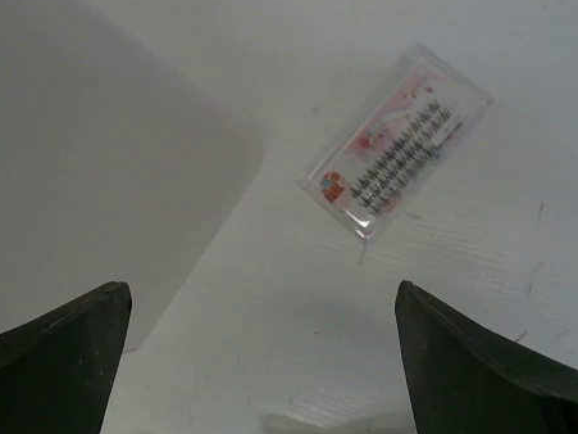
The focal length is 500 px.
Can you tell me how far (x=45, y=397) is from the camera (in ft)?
0.316

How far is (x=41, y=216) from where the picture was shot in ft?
1.296

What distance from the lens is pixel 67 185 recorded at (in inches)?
15.37

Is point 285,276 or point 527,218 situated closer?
point 527,218

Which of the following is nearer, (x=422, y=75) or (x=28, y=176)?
(x=422, y=75)

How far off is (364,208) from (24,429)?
264 millimetres

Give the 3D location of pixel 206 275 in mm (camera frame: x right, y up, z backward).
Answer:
(-58, -42, -356)

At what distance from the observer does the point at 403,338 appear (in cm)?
14.4

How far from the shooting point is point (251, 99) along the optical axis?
35.8 centimetres

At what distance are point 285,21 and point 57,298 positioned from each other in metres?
0.270

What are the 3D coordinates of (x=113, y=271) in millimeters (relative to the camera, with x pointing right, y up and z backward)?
(-131, -41, -373)

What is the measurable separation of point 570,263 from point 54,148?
374mm

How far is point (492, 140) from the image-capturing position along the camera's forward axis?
313 mm

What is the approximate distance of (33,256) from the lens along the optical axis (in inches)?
15.42

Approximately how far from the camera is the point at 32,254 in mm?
392

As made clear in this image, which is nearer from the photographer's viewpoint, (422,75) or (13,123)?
(422,75)

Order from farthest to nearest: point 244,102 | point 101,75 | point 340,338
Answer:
point 101,75
point 244,102
point 340,338

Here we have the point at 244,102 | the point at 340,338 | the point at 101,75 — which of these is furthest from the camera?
the point at 101,75

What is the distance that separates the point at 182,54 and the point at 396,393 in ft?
0.924

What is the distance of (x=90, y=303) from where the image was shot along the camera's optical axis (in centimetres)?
12.2

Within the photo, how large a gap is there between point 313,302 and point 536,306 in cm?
13.6

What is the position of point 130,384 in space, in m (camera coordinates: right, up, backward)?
(-0.118, -0.124, -0.365)

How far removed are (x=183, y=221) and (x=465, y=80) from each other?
212 mm
